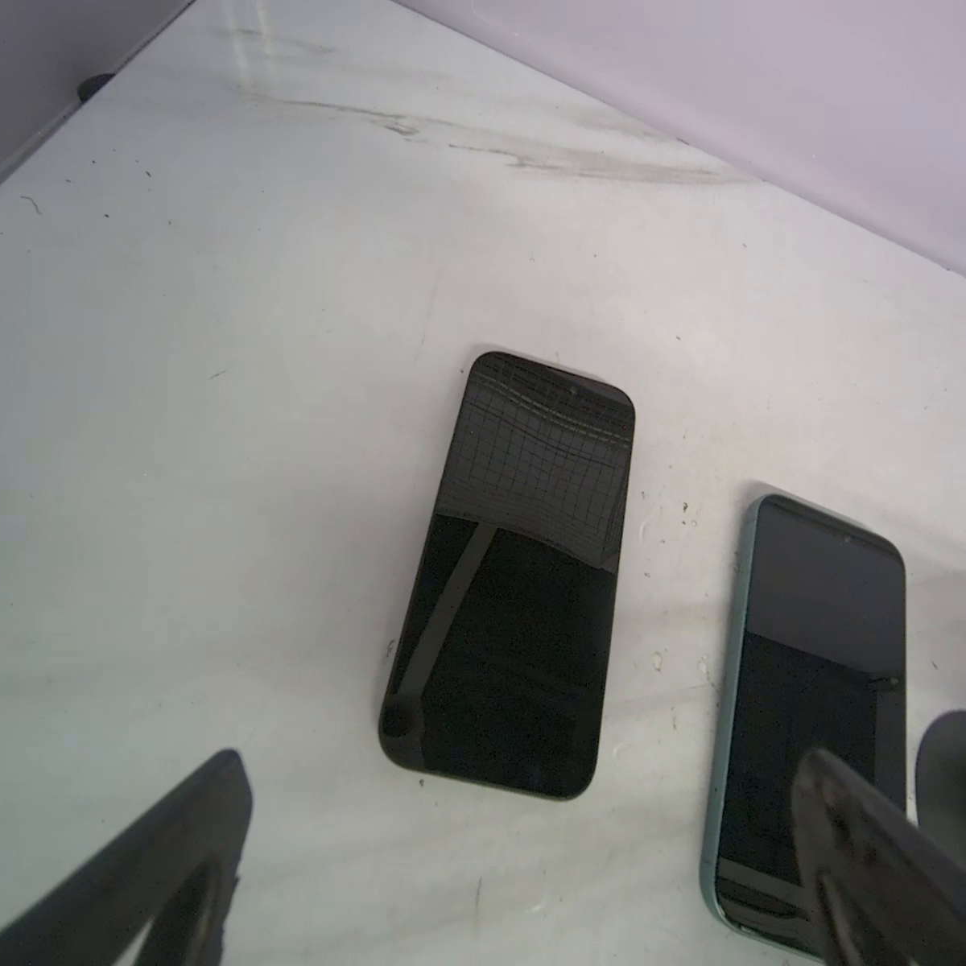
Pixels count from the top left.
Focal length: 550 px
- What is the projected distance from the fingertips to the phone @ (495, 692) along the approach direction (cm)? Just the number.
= 7.1
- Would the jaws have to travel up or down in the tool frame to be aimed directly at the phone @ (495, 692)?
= down
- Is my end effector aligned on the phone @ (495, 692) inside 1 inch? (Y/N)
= N
